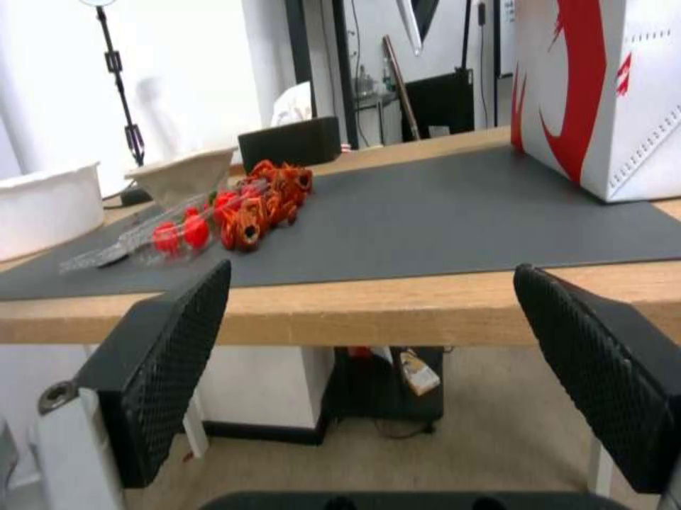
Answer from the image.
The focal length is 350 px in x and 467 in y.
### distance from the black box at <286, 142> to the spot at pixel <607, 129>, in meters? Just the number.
0.643

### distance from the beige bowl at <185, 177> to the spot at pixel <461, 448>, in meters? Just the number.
0.990

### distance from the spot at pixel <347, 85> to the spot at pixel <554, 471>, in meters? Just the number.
1.258

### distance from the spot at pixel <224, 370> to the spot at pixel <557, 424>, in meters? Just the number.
1.134

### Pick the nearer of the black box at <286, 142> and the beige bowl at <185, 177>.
beige bowl

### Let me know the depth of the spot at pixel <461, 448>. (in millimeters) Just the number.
1093

